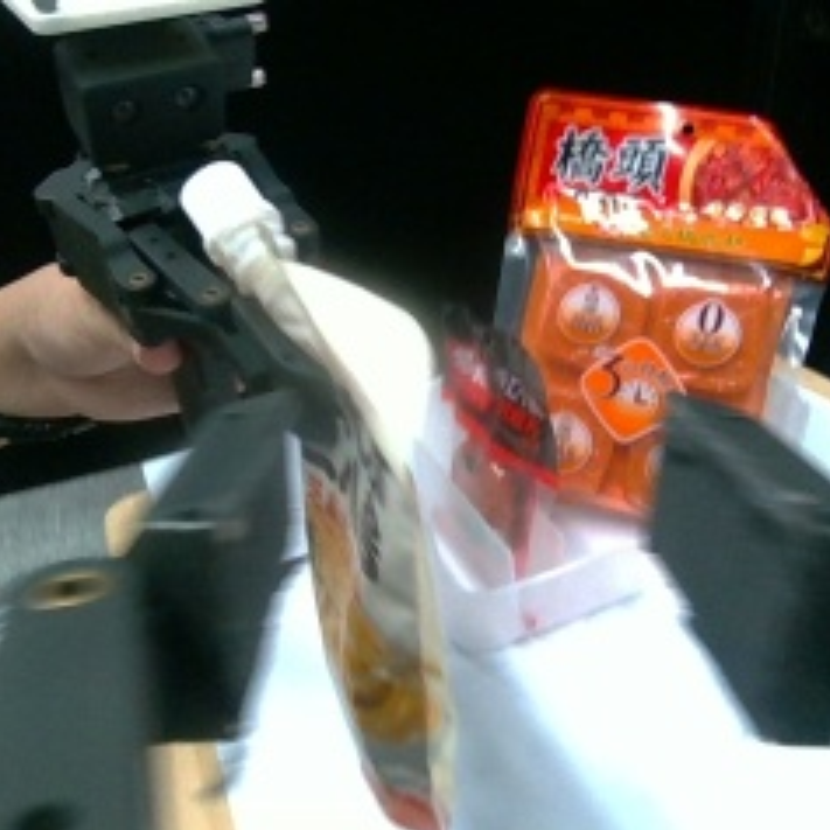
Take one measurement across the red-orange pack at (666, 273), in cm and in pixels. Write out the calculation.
Real size ≈ 23.9 cm
Edge pixels: (631, 508), (692, 106)
Apparent size = √((692 - 631)² + (508 - 106)²) = 407 px
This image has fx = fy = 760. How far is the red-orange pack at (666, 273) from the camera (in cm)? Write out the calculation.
Depth = focal length · real size / apparent size = 760 · 23.9 / 407 = 44.6 cm
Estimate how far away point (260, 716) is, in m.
0.377
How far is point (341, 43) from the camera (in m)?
1.096
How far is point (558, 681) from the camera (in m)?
0.380
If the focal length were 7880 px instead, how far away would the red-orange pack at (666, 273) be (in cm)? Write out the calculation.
Depth = focal length · real size / apparent size = 7880 · 23.9 / 407 = 462.7 cm
